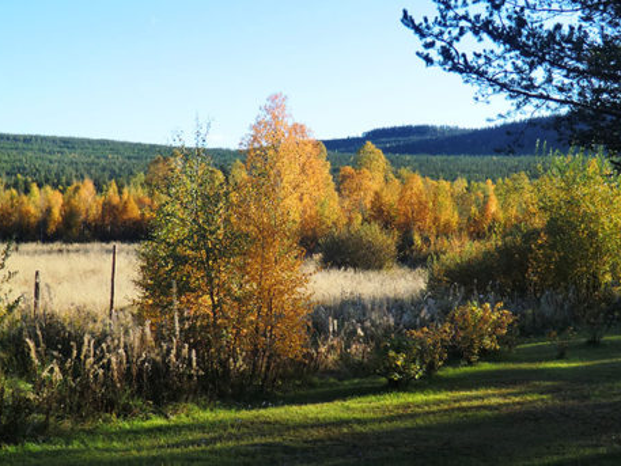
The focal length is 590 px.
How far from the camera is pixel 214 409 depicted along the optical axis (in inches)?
342

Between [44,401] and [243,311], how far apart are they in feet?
10.9

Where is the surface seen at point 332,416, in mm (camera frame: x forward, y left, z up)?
(8207, -301, -2540)

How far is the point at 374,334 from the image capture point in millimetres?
13074

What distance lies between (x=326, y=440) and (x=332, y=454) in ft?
1.69

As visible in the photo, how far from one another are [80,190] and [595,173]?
204 feet

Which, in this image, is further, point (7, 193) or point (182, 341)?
point (7, 193)

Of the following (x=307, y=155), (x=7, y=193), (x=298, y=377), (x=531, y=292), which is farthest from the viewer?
(x=7, y=193)

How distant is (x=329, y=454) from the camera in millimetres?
6607

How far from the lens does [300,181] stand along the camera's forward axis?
109ft

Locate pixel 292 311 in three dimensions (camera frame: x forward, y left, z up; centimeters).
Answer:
(990, 29, -132)

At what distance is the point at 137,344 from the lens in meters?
8.77

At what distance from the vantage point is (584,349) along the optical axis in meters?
12.5

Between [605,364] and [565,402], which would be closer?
[565,402]

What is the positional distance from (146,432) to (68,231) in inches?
2315

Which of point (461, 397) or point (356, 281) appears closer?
point (461, 397)

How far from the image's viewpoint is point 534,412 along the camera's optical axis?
810 centimetres

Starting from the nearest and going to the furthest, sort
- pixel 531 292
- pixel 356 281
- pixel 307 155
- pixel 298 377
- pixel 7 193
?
pixel 298 377
pixel 531 292
pixel 356 281
pixel 307 155
pixel 7 193

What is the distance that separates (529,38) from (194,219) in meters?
5.88

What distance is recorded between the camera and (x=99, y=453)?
6.65m

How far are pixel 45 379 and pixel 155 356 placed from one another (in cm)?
151

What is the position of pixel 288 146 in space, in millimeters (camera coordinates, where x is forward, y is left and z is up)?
(33960, 1243, 4978)

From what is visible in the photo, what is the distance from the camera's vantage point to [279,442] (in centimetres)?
707
